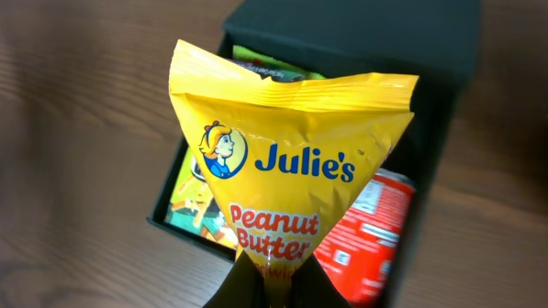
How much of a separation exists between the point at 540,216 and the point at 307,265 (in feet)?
0.924

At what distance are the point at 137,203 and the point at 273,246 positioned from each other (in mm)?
310

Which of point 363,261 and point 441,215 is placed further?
point 441,215

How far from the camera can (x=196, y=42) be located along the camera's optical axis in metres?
0.361

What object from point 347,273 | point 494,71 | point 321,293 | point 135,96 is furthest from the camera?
point 135,96

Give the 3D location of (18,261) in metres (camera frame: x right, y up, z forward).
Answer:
(-0.312, -0.132, 0.362)

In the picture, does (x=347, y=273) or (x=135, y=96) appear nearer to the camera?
(x=347, y=273)

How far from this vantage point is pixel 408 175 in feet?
0.878

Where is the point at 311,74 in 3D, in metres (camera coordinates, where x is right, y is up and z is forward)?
(0.034, 0.072, 0.268)

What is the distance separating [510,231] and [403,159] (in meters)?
0.106

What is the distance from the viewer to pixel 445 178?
273mm

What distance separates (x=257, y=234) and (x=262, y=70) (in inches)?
8.07

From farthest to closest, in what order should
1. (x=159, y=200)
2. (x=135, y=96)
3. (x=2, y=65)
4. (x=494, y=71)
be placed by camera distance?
(x=2, y=65) > (x=135, y=96) > (x=494, y=71) > (x=159, y=200)

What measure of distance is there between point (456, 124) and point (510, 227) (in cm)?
9.9

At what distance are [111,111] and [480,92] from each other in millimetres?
411

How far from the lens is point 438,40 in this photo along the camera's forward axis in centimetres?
22.4

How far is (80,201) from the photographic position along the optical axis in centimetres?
35.8

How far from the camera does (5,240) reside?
372mm

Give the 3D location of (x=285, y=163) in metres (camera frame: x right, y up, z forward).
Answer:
(0.003, -0.002, 0.077)

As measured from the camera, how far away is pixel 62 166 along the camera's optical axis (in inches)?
14.70

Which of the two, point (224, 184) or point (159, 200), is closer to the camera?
point (224, 184)

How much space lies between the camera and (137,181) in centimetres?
34.5

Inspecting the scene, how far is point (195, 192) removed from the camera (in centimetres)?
23.9
